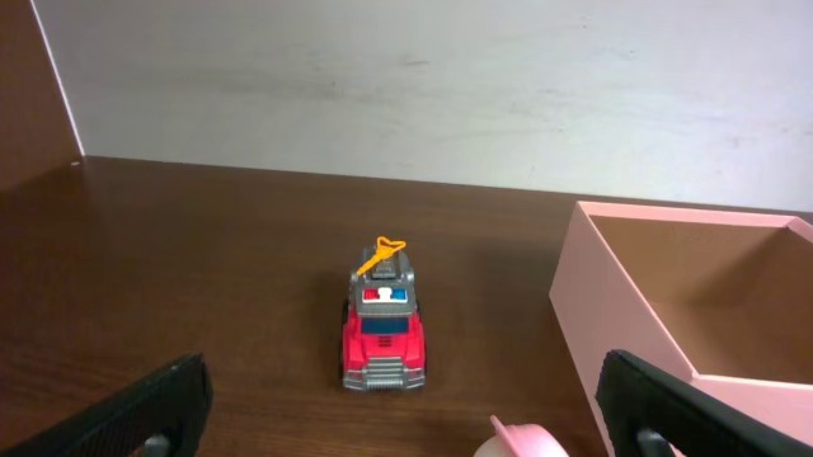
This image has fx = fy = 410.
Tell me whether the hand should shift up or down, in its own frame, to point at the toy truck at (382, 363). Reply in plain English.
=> It's down.
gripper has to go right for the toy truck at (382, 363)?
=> no
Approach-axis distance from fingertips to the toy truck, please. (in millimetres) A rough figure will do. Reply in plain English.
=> Close to 139 millimeters.
